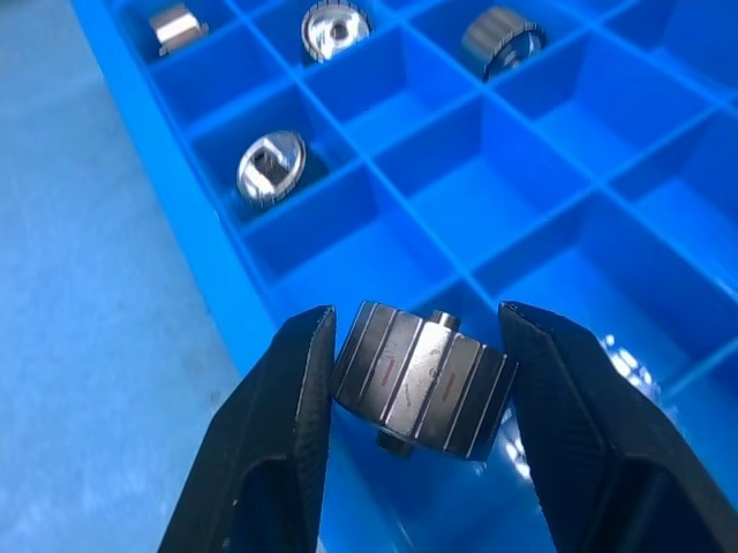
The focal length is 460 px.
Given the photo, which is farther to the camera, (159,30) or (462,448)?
(159,30)

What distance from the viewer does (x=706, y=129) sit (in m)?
0.145

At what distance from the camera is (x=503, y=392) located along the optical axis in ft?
0.282

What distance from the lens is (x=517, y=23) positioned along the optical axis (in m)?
0.173

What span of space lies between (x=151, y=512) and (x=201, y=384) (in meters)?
0.043

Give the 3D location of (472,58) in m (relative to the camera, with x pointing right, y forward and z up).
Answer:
(0.041, 0.181, 0.088)

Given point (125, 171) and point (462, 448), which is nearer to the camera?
point (462, 448)

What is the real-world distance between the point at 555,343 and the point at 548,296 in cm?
8.1

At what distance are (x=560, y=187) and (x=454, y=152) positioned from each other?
0.139ft

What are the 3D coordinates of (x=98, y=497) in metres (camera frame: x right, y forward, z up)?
(-0.092, 0.149, -0.074)

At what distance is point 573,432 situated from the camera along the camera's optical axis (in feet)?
0.211

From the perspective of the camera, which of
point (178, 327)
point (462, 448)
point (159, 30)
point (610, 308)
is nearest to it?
point (462, 448)

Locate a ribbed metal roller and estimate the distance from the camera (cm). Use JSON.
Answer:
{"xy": [423, 381], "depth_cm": 8.1}

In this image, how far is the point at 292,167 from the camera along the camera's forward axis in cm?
16.6

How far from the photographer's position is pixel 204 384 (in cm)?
16.2

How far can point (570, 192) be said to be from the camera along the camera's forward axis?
5.70 inches

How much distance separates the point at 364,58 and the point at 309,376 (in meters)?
0.155

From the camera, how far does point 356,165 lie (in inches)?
5.94
